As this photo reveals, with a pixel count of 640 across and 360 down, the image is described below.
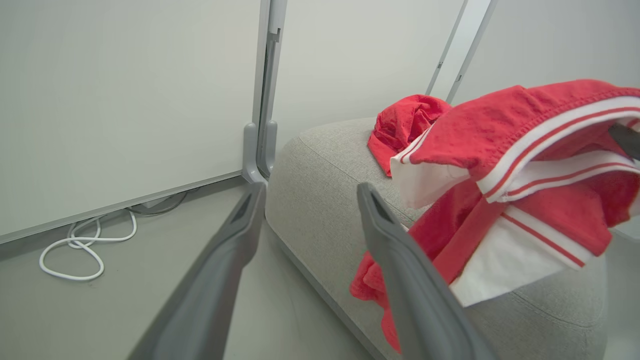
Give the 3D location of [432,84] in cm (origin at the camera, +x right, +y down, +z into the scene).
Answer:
(64.5, -50.8, 138.8)

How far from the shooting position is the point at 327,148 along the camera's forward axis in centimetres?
44.7

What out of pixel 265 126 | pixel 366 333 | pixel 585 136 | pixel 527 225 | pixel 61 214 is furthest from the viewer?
pixel 265 126

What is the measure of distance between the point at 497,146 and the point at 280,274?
55.2 cm

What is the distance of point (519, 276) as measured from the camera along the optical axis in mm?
180

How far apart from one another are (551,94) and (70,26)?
2.079 ft

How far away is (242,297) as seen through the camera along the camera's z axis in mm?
526

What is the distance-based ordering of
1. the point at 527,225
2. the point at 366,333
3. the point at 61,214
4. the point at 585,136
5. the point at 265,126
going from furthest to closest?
the point at 265,126
the point at 61,214
the point at 366,333
the point at 527,225
the point at 585,136

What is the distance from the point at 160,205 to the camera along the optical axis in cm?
69.3

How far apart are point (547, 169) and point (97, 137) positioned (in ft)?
2.264

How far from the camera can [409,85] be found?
1222 mm

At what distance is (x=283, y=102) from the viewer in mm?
761

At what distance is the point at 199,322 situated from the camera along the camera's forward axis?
5.5cm

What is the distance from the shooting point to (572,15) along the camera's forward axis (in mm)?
883

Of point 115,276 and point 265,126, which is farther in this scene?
point 265,126

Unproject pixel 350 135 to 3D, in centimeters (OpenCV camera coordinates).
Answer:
(6.0, -7.3, 47.9)

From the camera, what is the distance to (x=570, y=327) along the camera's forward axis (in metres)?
0.236

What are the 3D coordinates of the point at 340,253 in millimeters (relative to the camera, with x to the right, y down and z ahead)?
(34, 132, 398)

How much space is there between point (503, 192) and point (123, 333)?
613mm

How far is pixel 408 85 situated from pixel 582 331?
3.815 feet

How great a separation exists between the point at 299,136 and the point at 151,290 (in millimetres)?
447

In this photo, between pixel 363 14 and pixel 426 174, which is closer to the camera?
pixel 426 174

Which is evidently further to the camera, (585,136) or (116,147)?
(116,147)
